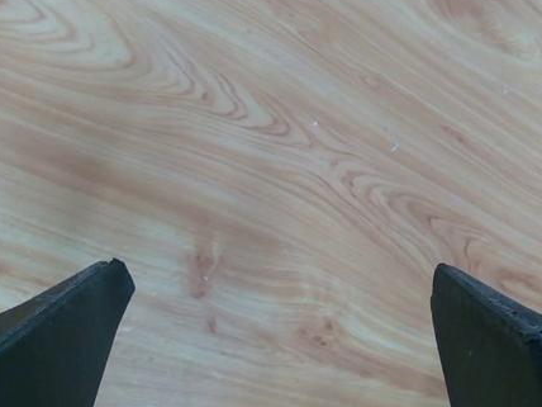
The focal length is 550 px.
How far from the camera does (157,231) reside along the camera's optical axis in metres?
0.299

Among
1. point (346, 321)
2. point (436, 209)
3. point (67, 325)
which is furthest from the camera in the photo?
point (436, 209)

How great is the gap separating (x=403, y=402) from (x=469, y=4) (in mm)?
300

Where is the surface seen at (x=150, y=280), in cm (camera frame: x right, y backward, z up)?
(-6.5, -29.5, -4.2)

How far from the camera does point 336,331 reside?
0.346 meters

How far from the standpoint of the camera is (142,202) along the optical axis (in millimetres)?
296

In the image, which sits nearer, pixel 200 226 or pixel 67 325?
pixel 67 325

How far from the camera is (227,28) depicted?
0.326 m

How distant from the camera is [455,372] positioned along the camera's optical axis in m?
0.127

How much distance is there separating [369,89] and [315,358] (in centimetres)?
18.0

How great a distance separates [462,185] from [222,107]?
0.639ft

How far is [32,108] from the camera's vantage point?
0.274m

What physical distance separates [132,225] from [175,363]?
7.9cm

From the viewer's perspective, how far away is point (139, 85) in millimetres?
300

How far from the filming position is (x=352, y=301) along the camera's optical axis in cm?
35.3

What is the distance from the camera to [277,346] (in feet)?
1.072

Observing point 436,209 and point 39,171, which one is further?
point 436,209

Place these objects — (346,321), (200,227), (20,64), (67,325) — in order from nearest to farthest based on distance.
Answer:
1. (67,325)
2. (20,64)
3. (200,227)
4. (346,321)

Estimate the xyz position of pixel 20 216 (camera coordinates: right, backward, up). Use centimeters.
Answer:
(-12.3, -26.9, -0.6)

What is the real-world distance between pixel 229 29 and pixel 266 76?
35mm

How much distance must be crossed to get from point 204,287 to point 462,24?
0.280 m

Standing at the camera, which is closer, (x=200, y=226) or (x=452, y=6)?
(x=200, y=226)

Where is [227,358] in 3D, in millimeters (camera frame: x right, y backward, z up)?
(-25, -312, -88)
